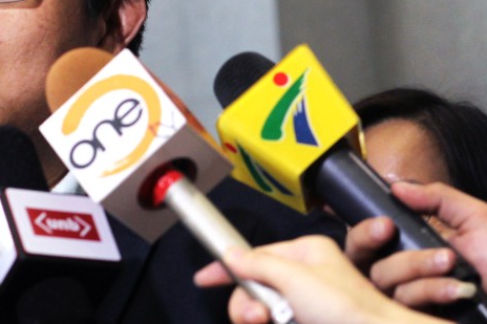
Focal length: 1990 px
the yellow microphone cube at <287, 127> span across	7.0 centimetres
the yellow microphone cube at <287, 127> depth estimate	101.9 centimetres
